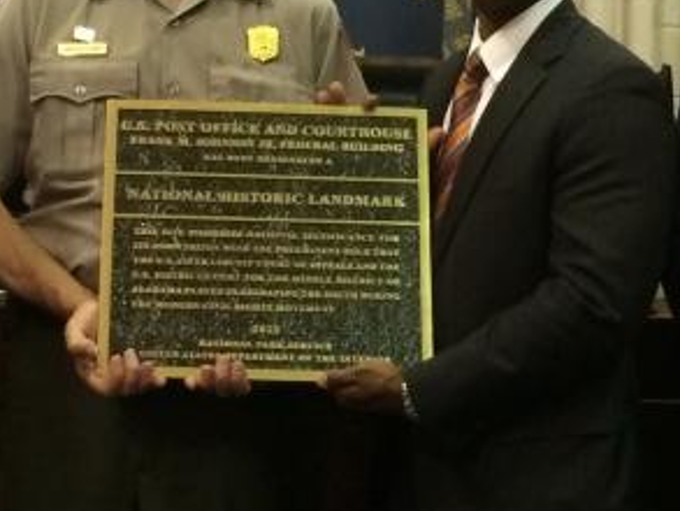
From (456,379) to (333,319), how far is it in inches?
8.1

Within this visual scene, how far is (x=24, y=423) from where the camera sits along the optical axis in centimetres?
254

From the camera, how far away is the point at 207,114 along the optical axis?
2453mm

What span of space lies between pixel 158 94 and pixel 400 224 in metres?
0.45

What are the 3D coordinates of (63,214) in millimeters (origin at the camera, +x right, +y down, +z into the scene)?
(-423, -62, 2578)

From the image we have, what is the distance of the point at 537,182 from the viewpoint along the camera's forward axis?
7.88 ft

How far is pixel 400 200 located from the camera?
2.45 m

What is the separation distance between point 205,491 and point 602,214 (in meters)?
0.70

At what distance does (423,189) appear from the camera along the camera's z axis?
2.45m

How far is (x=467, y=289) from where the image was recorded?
243 cm

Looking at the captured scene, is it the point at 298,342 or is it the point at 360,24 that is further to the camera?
the point at 360,24

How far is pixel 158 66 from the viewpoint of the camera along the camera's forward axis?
261 centimetres

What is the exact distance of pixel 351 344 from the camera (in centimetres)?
240

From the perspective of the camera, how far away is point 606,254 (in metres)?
2.34

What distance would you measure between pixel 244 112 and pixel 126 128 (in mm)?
174

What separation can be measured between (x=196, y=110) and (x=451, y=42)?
521 centimetres

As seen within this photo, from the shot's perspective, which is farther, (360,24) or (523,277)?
(360,24)

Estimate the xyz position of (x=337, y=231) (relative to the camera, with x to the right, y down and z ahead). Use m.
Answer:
(0.00, -0.04, 2.45)

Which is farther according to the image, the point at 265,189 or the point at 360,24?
the point at 360,24

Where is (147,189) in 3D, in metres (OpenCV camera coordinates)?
(-0.28, -0.10, 2.44)

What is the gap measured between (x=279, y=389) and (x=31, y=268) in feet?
1.37
